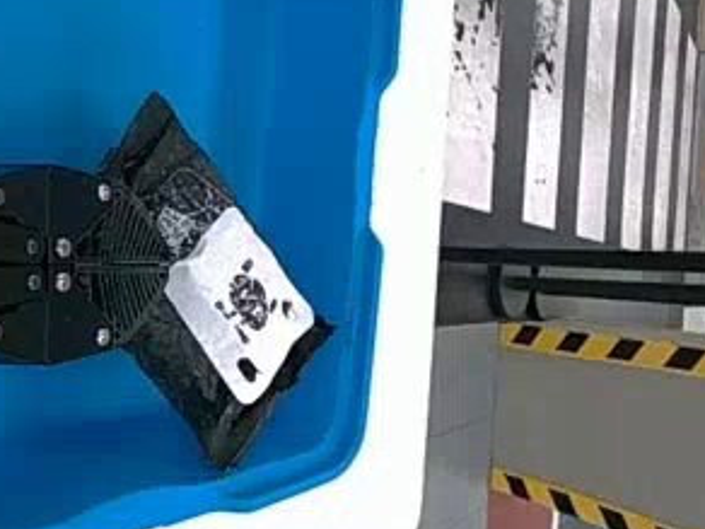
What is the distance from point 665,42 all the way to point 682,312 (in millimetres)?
2738

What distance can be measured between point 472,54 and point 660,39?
313.5 cm

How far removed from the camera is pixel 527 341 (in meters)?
2.225

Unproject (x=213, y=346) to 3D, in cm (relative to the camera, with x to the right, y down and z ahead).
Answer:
(-5.5, 3.2, 20.5)

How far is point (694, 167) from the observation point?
557.8 cm

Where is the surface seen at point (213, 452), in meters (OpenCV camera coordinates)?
(-0.057, 0.078, 0.214)

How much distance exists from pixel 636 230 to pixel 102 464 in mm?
4371

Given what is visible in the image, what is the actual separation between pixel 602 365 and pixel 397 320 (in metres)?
1.883

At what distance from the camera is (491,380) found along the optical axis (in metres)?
2.246

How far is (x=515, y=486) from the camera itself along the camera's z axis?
2200 millimetres

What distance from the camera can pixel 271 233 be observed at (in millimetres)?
288

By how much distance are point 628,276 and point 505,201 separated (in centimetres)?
218.7

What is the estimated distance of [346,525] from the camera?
38.5 centimetres

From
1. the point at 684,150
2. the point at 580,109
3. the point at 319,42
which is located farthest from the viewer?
the point at 684,150

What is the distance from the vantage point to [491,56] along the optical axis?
2123 millimetres

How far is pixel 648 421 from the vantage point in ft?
6.295

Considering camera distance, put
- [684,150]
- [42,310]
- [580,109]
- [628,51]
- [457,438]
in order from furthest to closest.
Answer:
[684,150], [628,51], [580,109], [457,438], [42,310]

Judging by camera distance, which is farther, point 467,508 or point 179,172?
point 467,508

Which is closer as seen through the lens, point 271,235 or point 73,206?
point 73,206

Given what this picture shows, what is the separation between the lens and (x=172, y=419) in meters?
0.255

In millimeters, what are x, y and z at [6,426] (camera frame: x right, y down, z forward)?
(-141, 66, 206)

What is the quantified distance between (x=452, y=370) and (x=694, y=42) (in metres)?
5.096

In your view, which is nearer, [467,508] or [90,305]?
[90,305]
